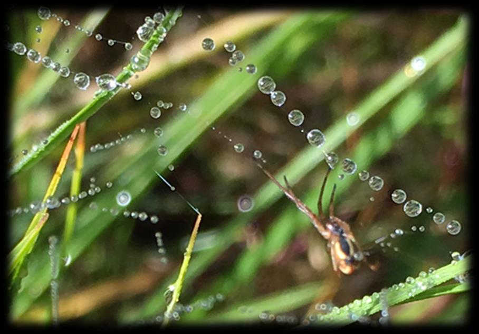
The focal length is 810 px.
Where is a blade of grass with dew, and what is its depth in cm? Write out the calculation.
Pixel: (312, 154)
Edges: (124, 318), (465, 22)
Size in the image = √((465 − 124)² + (318 − 22)²) = 452 px
Actual size ≈ 5.0 cm
Distance from the camera = focal length × actual size ÷ size in the image = 810 × 5.0 ÷ 452 = 9.0 cm
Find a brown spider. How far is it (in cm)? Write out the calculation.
Pixel: (329, 229)
Edges: (258, 163), (372, 269)
Size in the image = √((372 − 258)² + (269 − 163)²) = 156 px
Actual size ≈ 1.5 cm
Distance from the camera = focal length × actual size ÷ size in the image = 810 × 1.5 ÷ 156 = 7.8 cm
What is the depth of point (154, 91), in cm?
10.2
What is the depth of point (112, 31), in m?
0.10
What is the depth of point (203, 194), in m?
0.11
